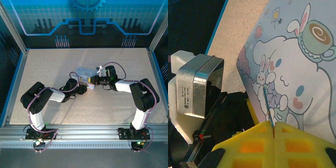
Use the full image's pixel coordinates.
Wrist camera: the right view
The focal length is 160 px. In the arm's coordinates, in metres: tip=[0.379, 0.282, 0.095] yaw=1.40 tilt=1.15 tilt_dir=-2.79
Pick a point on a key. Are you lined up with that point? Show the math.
Key: at (267, 104)
Spot straight below the gripper: (291, 132)
Offset right in the image ≈ -0.025 m
Offset up in the image ≈ 0.023 m
Image right, in the arm's axes = (cos(yaw), sin(yaw)) = (cos(1.40), sin(1.40)) = (0.170, 0.985)
Image up, in the arm's axes = (-sin(yaw), cos(yaw)) = (-0.985, 0.170)
Move = offset right * image right + offset up * image up = -0.025 * (0.170, 0.985) + 0.023 * (-0.985, 0.170) = (-0.027, -0.021) m
New position = tip + move = (0.379, 0.282) + (-0.027, -0.021) = (0.352, 0.261) m
Distance to move = sqrt((-0.027)^2 + (-0.021)^2) = 0.034 m
Lined up (within 0.02 m)? 0.034 >= 0.02, so no
